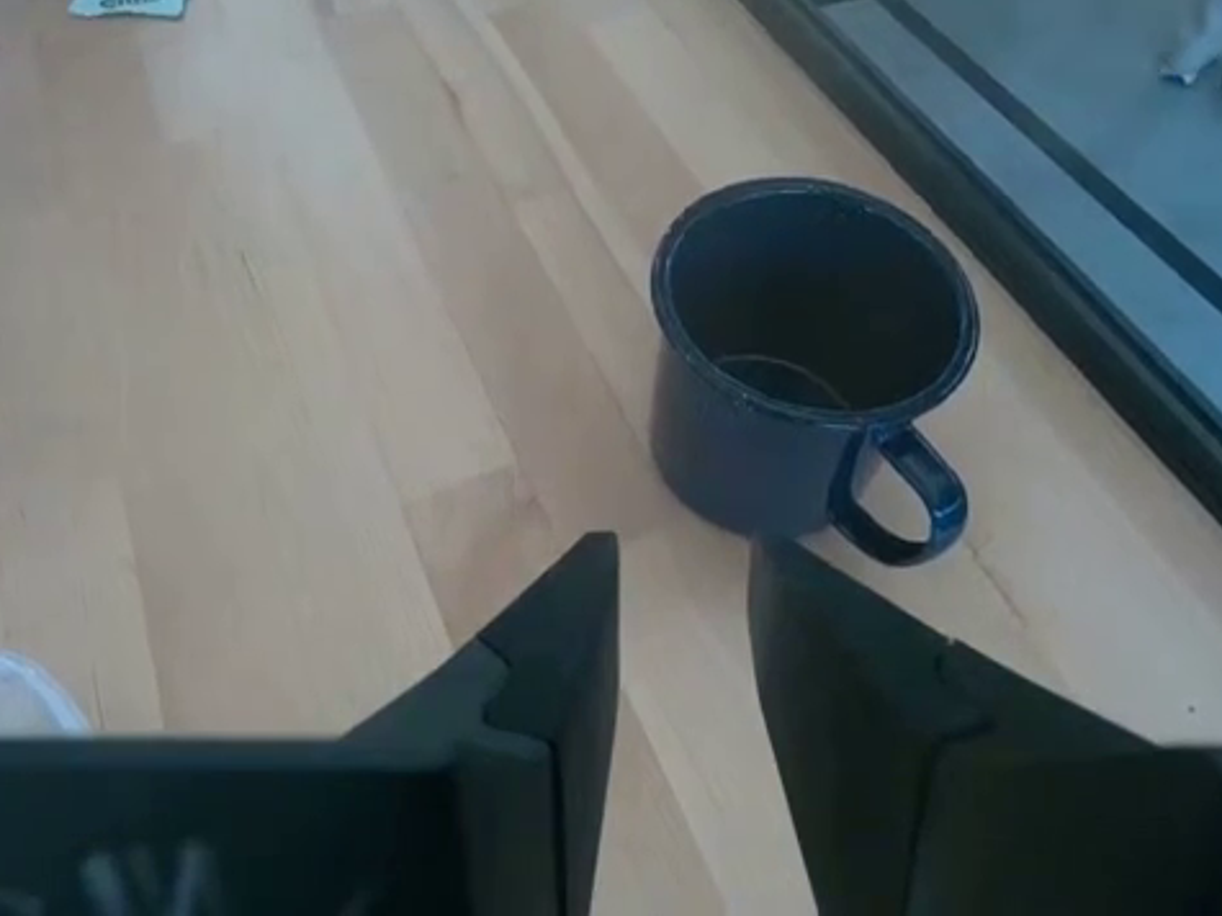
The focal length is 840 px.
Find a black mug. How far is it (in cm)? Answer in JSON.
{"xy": [816, 312], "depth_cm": 32.0}
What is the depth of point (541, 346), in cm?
35.6
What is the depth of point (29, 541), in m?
0.295
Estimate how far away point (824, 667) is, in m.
0.077
